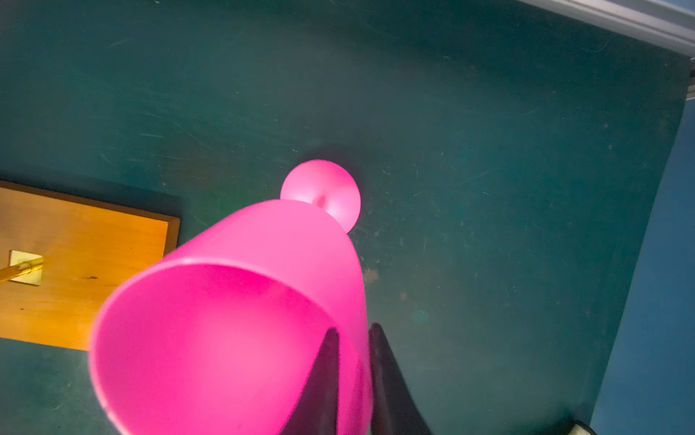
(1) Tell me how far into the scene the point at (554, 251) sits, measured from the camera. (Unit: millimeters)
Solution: It's about 264mm away.
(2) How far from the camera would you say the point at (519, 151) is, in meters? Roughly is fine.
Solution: Approximately 0.25m.
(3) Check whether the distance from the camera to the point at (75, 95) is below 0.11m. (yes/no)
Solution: no
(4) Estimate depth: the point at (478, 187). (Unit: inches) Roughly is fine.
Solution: Roughly 10in.
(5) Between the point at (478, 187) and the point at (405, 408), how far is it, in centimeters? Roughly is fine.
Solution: 23cm or so.
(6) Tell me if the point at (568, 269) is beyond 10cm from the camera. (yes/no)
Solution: yes
